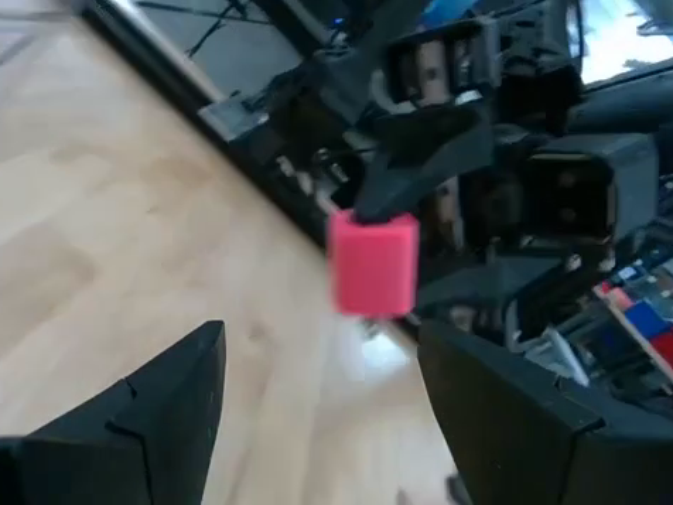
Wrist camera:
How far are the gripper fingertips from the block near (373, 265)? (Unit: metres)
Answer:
0.084 metres
